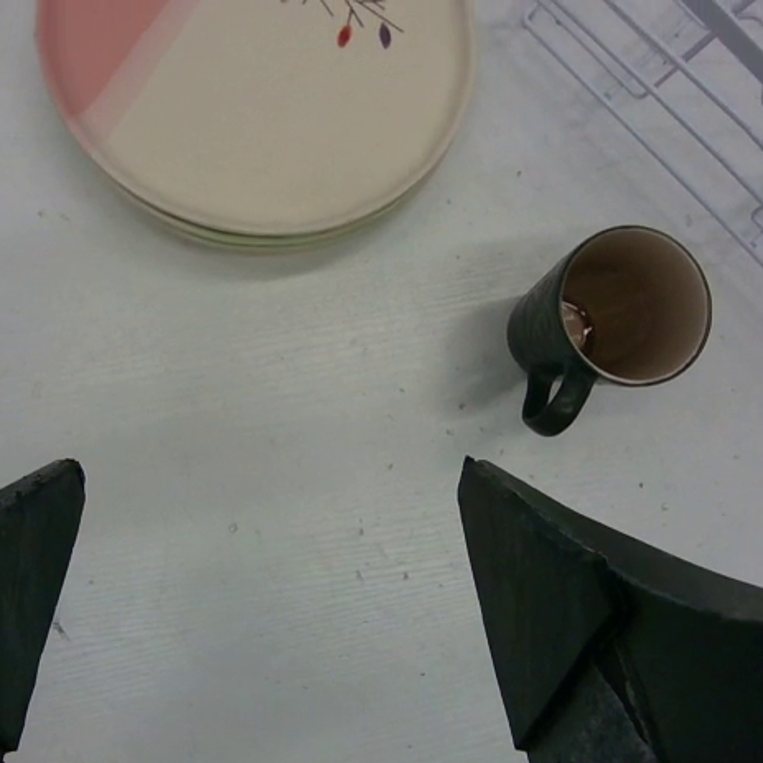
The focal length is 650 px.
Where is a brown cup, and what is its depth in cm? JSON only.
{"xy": [620, 305], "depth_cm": 31.5}
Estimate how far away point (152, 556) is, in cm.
31.8
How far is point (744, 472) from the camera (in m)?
0.348
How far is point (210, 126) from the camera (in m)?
0.299
